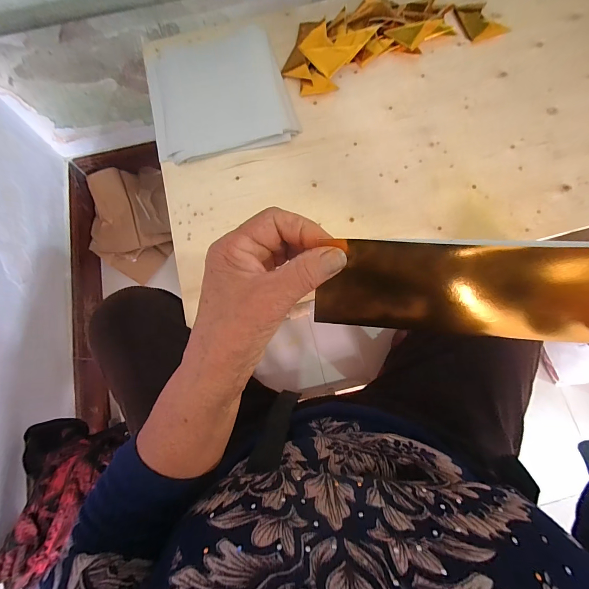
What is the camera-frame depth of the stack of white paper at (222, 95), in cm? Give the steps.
Edges: (152, 115), (285, 86)
Actual span across the view: about 26.1 cm
Apparent span = sqrt((285 - 152)^2 + (115 - 86)^2) = 136 px
Focal length: about 300 px
Distance from the camera = focal length * actual span / apparent span = 300 * 26.1 / 136 = 57.6 cm
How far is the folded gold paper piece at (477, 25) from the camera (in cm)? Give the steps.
Edges: (452, 5), (508, 30)
Actual span across the view: about 12.2 cm
Apparent span = sqrt((508 - 452)^2 + (30 - 5)^2) = 61 px
Distance from the camera = focal length * actual span / apparent span = 300 * 12.2 / 61 = 60.0 cm
